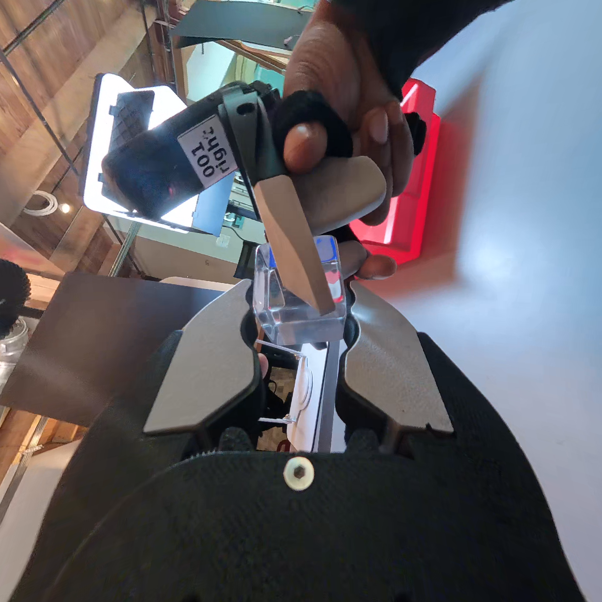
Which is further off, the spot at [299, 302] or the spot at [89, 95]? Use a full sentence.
Of the two, the spot at [299, 302] and the spot at [89, 95], the farther is the spot at [89, 95].
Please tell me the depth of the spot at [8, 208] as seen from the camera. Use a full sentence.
Looking through the camera, the spot at [8, 208] is about 2.41 m away.
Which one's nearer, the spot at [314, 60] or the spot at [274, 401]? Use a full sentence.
Looking at the spot at [314, 60] and the spot at [274, 401], what sits nearer the lens is the spot at [314, 60].
